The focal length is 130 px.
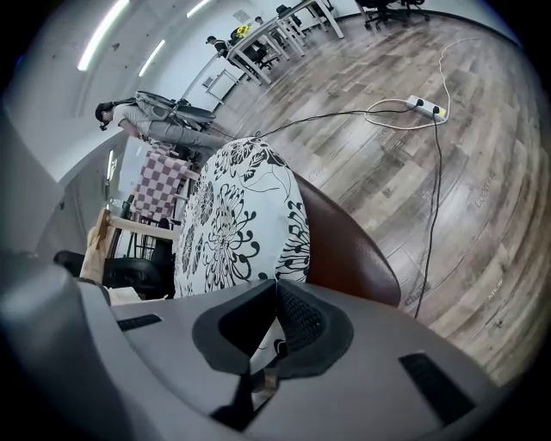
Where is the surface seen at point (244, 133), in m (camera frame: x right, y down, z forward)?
(-0.380, -0.976, 1.356)

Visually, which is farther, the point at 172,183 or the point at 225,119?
the point at 225,119

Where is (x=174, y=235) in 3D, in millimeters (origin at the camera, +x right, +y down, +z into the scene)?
(-308, 55, 333)

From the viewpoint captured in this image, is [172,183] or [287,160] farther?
[172,183]

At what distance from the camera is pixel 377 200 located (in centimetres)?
42.9

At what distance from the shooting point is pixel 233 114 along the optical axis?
2.001 metres

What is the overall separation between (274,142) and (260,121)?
519 mm

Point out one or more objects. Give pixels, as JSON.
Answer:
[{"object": "power strip", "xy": [428, 107]}]

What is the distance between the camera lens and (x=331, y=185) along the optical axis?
565 mm

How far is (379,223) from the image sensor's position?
411 millimetres

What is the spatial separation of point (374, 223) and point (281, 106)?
128.6cm

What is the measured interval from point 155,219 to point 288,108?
1.698 m

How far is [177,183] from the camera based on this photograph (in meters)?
1.000

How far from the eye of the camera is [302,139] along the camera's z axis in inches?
29.36

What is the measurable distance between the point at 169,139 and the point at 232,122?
1268 mm

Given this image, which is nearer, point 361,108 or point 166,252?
point 361,108

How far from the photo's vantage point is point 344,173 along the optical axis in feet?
1.757

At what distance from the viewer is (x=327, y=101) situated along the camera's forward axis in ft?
2.258
